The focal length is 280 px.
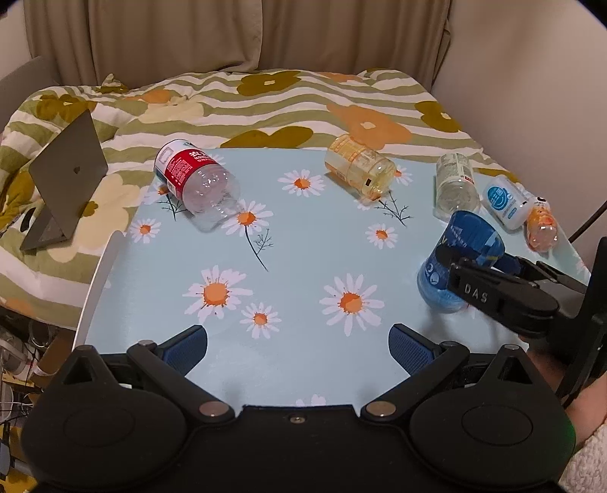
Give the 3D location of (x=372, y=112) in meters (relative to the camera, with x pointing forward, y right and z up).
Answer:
(0.893, 0.272, 0.546)

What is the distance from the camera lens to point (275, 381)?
0.732 feet

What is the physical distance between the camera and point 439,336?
0.837 feet

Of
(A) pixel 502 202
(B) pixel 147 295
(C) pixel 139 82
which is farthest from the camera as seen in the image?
(C) pixel 139 82

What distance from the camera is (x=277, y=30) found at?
1037 mm

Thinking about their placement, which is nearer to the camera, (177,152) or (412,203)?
(177,152)

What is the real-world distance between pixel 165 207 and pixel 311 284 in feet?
0.681

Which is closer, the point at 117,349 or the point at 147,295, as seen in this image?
the point at 117,349

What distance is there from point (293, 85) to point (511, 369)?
111.2 cm

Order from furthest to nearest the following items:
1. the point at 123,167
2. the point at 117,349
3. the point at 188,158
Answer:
the point at 123,167 > the point at 188,158 > the point at 117,349

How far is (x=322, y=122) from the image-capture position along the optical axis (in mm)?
749

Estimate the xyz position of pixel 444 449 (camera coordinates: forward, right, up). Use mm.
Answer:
(43, 30, -38)

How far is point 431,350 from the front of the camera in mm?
99

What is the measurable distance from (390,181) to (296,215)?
0.459 ft

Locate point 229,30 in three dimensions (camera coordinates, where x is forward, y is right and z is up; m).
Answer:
(0.944, -0.311, 1.072)

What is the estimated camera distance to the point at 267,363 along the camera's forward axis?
0.760ft

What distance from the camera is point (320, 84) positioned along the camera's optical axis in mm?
936

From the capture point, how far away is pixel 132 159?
69.4 cm

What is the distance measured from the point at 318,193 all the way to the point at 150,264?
223 mm

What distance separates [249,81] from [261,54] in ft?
0.849

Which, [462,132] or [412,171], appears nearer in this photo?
[412,171]

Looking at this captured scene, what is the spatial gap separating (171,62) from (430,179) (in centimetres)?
137.0

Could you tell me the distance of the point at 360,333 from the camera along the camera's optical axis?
0.254m
